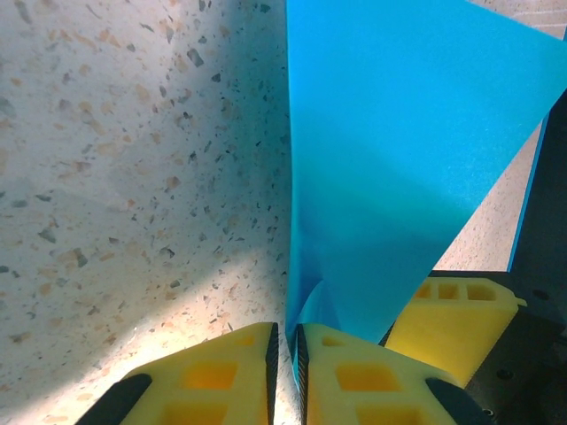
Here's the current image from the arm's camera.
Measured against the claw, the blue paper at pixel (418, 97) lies right.
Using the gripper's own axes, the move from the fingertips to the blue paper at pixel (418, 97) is 0.033 m to the right, 0.059 m up and 0.025 m forward.
